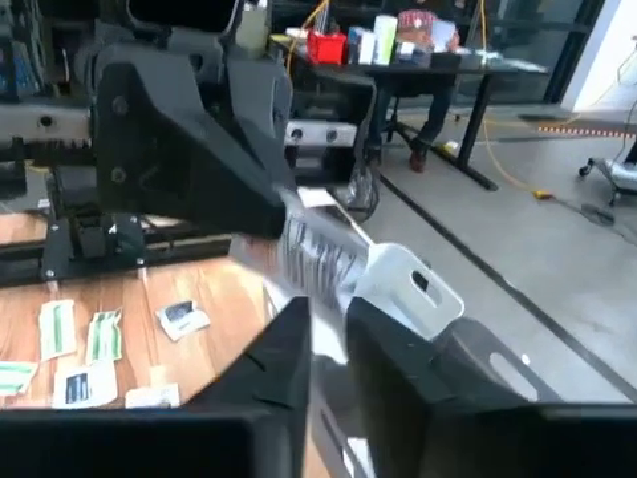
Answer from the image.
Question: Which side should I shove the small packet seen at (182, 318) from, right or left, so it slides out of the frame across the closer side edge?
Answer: Right.

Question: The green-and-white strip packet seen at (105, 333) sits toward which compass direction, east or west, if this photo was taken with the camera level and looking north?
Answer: West.

